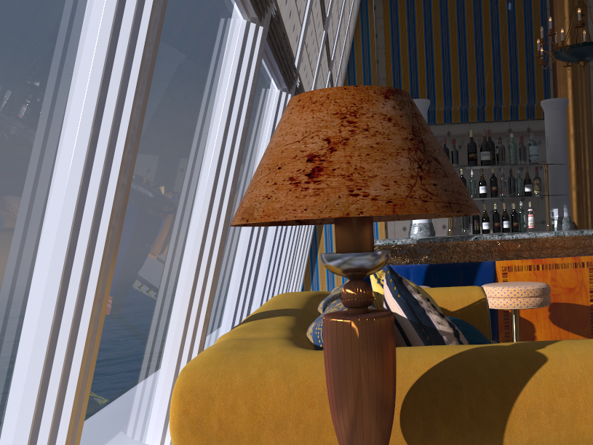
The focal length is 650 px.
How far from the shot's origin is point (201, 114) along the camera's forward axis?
21.1 metres

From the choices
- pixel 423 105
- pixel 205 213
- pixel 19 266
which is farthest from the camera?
pixel 19 266

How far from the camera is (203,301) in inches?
127

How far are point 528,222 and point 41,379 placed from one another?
4.46 metres

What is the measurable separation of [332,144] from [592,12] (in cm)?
1112

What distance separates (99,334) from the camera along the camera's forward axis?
1774mm

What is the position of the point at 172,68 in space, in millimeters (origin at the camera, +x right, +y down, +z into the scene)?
(-4006, -4979, 21394)

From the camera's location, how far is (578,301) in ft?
13.2

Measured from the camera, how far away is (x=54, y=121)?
65.2ft

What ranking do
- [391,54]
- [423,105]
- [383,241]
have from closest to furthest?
[383,241]
[423,105]
[391,54]

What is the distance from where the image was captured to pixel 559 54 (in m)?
7.33

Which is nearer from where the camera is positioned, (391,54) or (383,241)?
(383,241)

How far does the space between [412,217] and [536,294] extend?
2354 mm

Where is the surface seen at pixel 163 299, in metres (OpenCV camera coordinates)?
(-4.10, 2.39, 20.18)

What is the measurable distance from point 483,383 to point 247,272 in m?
3.52

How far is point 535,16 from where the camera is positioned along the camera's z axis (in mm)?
10383

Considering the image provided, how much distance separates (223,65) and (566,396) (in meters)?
2.04

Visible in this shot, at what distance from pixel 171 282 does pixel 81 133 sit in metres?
18.9

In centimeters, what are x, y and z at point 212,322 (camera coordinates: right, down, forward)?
(-266, 316, 2057)

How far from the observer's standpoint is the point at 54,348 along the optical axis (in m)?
1.72

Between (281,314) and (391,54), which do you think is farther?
(391,54)

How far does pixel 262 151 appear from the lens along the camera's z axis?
5.32 m

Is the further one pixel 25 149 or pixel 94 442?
pixel 25 149
